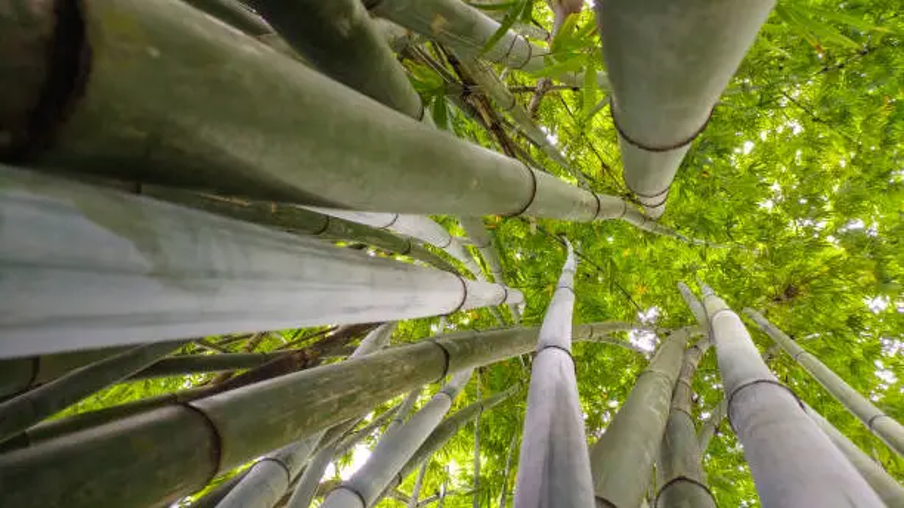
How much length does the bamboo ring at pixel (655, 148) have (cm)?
11.0 cm

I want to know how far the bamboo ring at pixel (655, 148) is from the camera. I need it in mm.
771 mm

